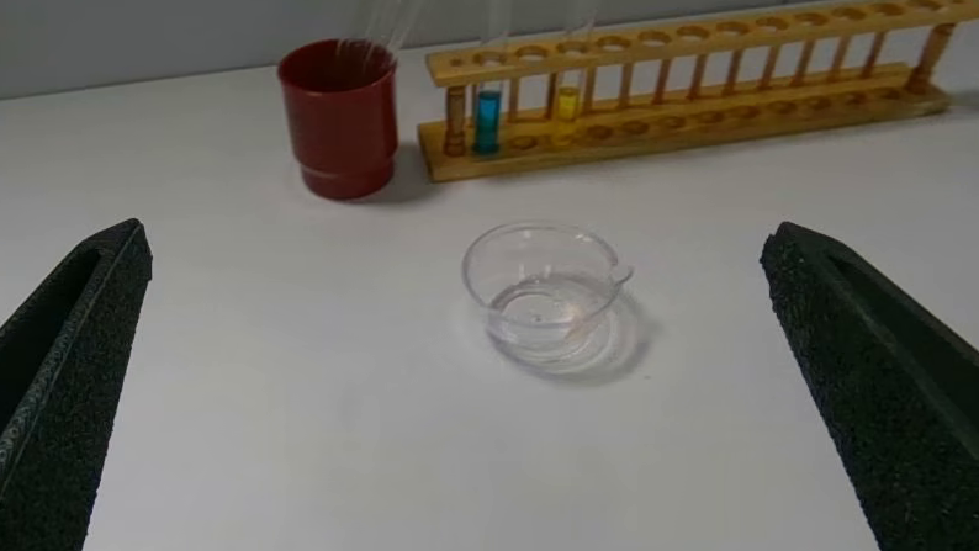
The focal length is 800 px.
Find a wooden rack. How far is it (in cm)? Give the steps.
Pixel: (760, 105)
Opposite edges: (446, 114), (946, 46)
Apparent size = √((946 − 446)² + (114 − 46)²) = 505 px
Physical size ≈ 37.4 cm
Distance = focal length × physical size ÷ apparent size = 800 × 37.4 ÷ 505 = 59.2 cm
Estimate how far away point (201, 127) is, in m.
0.637
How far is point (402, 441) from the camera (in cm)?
40.6
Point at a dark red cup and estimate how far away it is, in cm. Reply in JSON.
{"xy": [337, 115], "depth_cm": 51.2}
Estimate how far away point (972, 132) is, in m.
0.566
